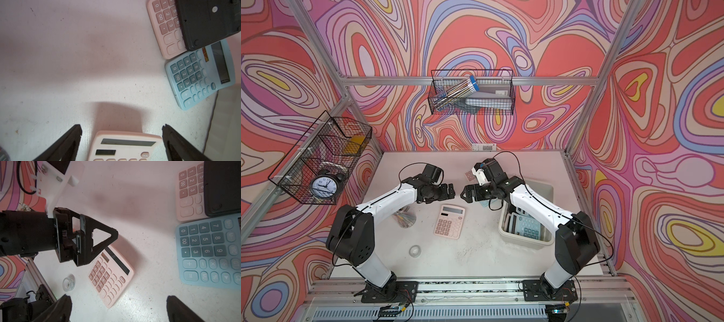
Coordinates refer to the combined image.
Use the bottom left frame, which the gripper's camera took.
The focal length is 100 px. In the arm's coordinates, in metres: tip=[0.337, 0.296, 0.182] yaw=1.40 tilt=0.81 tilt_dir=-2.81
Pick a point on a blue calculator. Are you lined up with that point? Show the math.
Blue calculator: pixel (214, 251)
Going straight down, the gripper lands at: (152, 282)
Error right in the picture ≈ 0.118 m
Error up in the picture ≈ 0.059 m
Picture right, in the arm's axes = (cos(yaw), sin(yaw)) = (cos(1.40), sin(1.40)) = (0.170, 0.985)
Picture up, in the arm's axes = (-sin(yaw), cos(yaw)) = (-0.985, 0.170)
Move = error right × picture right + error up × picture up = 0.118 × (0.170, 0.985) + 0.059 × (-0.985, 0.170) = (-0.038, 0.126) m
Target = tip + move = (0.337, 0.296) + (-0.038, 0.126) = (0.299, 0.422) m
Length of the move = √((-0.038)² + 0.126²) = 0.132 m
Lined up (within 0.02 m)? 0.132 ≥ 0.02, so no
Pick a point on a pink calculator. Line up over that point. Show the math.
Pink calculator: pixel (111, 276)
Going straight down, the gripper lands at: (152, 282)
Error right in the picture ≈ -0.108 m
Error up in the picture ≈ 0.011 m
Picture right, in the arm's axes = (cos(yaw), sin(yaw)) = (cos(1.40), sin(1.40)) = (0.170, 0.985)
Picture up, in the arm's axes = (-sin(yaw), cos(yaw)) = (-0.985, 0.170)
Move = error right × picture right + error up × picture up = -0.108 × (0.170, 0.985) + 0.011 × (-0.985, 0.170) = (-0.029, -0.105) m
Target = tip + move = (0.337, 0.296) + (-0.029, -0.105) = (0.308, 0.191) m
Length of the move = √((-0.029)² + (-0.105)²) = 0.109 m
Lined up to begin with (within 0.02 m)? 0.109 ≥ 0.02, so no
